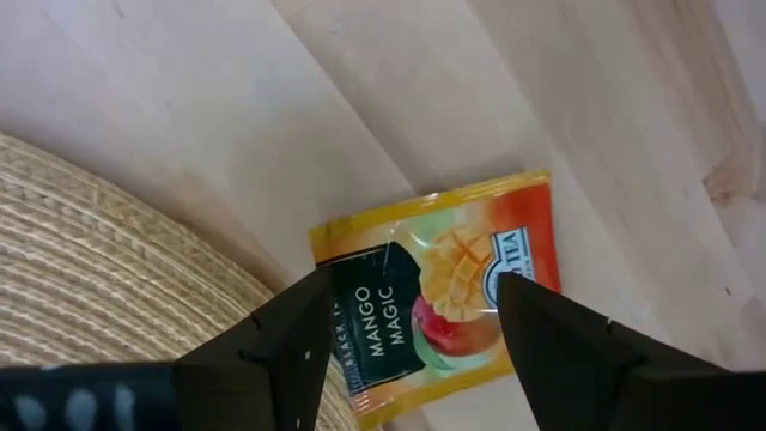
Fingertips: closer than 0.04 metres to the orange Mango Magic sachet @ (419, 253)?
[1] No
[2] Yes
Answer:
[2] Yes
